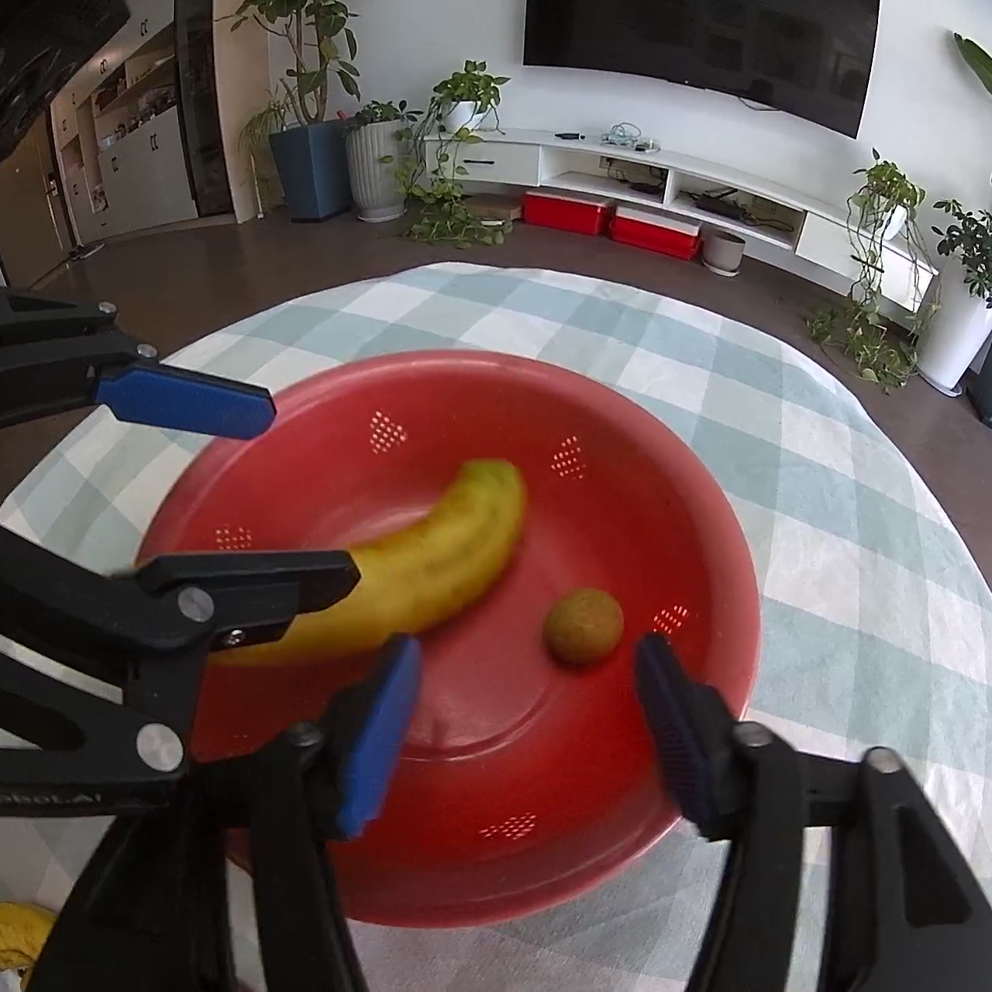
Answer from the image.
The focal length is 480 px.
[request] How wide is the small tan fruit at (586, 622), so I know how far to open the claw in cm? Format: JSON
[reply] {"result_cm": 2.8}
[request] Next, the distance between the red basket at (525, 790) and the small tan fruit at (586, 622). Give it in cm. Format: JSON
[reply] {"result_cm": 5.9}
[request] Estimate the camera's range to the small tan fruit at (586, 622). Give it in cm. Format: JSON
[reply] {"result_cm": 15.7}
